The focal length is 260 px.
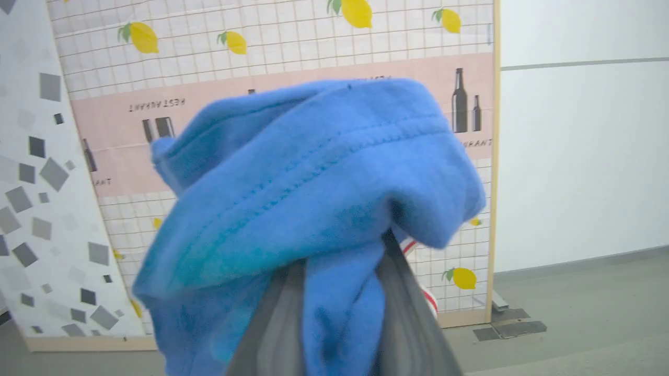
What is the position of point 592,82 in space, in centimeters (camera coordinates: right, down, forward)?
(97.7, -36.1, 90.9)

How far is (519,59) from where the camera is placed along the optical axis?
889 mm

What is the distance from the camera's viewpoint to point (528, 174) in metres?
0.99

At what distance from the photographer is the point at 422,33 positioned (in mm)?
720

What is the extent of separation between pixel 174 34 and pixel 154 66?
0.11 meters

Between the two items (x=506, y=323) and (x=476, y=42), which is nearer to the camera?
(x=476, y=42)

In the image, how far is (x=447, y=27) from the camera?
28.28 inches

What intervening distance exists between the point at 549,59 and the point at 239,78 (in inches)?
42.18

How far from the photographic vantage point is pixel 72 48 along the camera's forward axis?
679mm

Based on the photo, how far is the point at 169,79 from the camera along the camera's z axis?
71.2 cm

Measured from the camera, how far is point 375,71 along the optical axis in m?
0.74

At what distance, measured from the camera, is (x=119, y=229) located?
813mm

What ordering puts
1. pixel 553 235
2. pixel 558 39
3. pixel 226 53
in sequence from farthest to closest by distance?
pixel 553 235
pixel 558 39
pixel 226 53

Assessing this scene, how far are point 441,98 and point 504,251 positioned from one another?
29.32 inches

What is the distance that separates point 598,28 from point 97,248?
192.6 cm

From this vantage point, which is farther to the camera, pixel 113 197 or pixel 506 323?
pixel 506 323

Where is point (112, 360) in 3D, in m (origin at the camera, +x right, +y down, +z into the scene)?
(-0.843, 0.698, 0.913)
